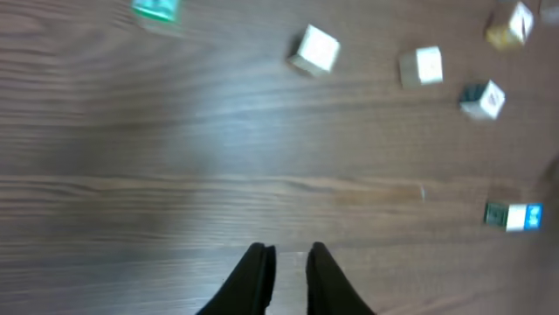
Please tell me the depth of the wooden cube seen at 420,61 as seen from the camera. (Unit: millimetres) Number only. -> 294
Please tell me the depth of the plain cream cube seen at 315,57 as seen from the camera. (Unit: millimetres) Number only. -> 259
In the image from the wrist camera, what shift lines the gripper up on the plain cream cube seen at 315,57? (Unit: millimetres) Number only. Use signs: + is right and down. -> [33, -41]
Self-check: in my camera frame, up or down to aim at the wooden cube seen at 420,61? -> up
